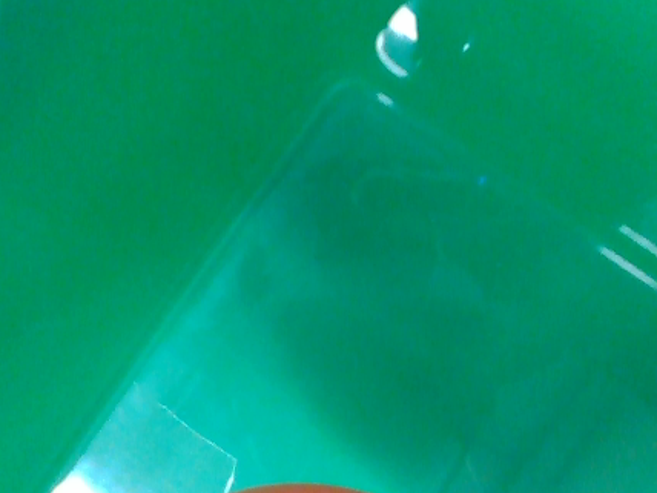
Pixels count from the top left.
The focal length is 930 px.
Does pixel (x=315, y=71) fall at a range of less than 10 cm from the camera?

No.

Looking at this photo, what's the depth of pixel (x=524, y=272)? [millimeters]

230 mm, roughly.

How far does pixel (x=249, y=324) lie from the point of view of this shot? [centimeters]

It's about 23.4 cm away.

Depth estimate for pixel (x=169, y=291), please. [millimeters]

225 mm.

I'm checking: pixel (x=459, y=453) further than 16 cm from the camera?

Yes.

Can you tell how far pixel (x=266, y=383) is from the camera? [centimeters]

Roughly 23.5 cm from the viewpoint.

